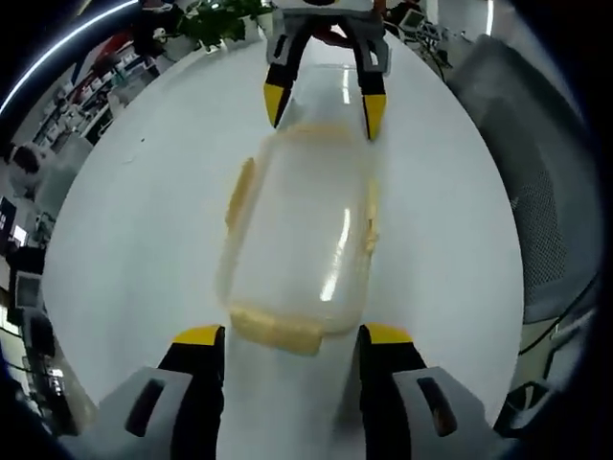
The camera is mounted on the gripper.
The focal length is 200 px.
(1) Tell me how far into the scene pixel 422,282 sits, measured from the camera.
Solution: 0.127 m.
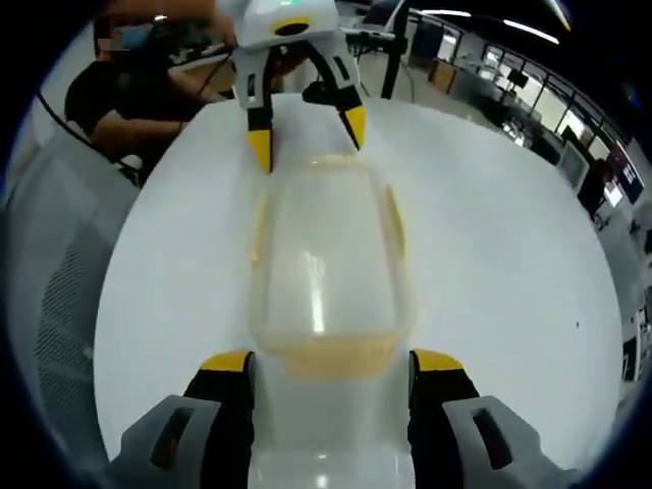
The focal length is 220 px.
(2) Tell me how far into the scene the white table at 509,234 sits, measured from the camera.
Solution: 0.201 m.
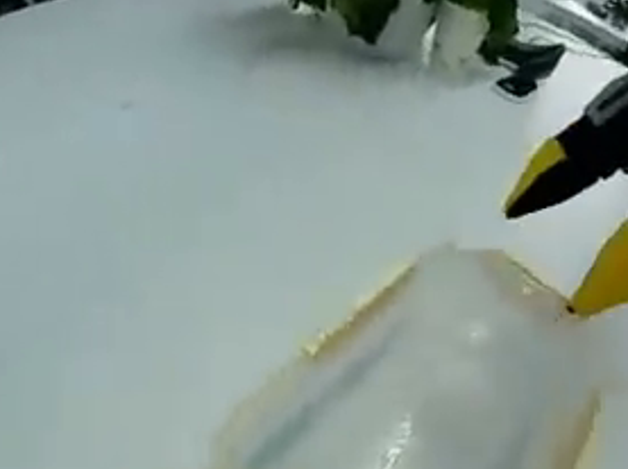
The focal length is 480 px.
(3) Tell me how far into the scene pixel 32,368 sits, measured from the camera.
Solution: 0.219 m.
